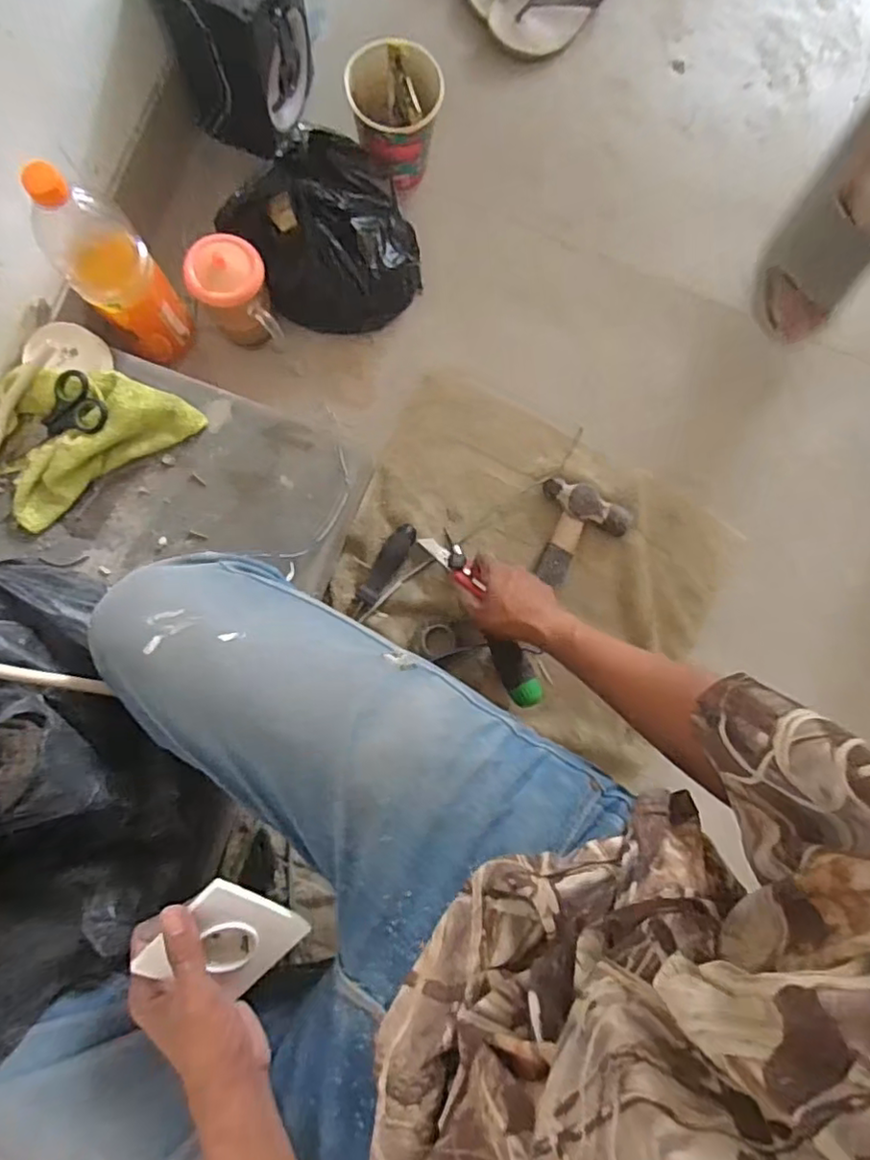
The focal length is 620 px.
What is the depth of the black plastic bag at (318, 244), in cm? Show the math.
Edges: (260, 170), (397, 318)
Actual size ~ 22.6 cm
Size in pixels = sqrt((397 - 260)**2 + (318 - 170)**2) = 202 px
Distance from the camera = focal length * actual size / size in pixels = 620 * 22.6 / 202 = 69.4 cm
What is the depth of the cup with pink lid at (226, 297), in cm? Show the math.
Edges: (213, 233), (242, 347)
Actual size ~ 12.9 cm
Size in pixels = sqrt((242 - 213)**2 + (347 - 233)**2) = 118 px
Distance from the camera = focal length * actual size / size in pixels = 620 * 12.9 / 118 = 67.8 cm
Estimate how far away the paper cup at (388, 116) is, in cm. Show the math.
Edges: (371, 42), (413, 190)
Actual size ~ 18.0 cm
Size in pixels = sqrt((413 - 371)**2 + (190 - 42)**2) = 154 px
Distance from the camera = focal length * actual size / size in pixels = 620 * 18.0 / 154 = 72.5 cm
